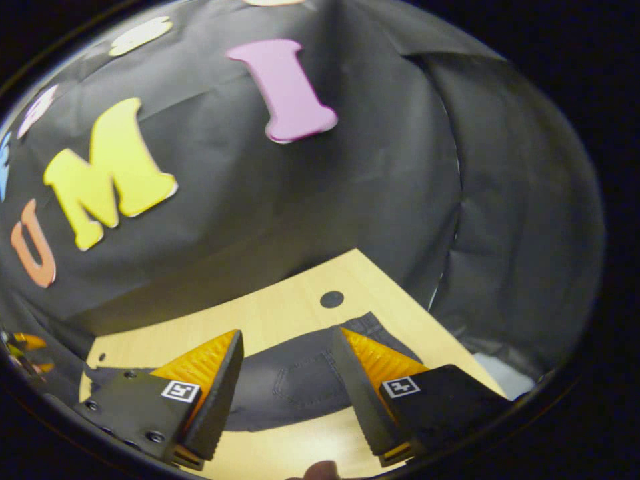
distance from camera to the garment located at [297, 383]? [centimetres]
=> 27.3 cm
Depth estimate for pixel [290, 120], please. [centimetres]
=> 36.8 cm
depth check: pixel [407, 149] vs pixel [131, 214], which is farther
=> pixel [407, 149]
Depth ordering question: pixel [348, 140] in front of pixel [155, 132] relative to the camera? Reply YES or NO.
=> NO
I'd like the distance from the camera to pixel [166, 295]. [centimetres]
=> 44.2 cm
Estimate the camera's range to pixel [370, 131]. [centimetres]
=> 43.8 cm
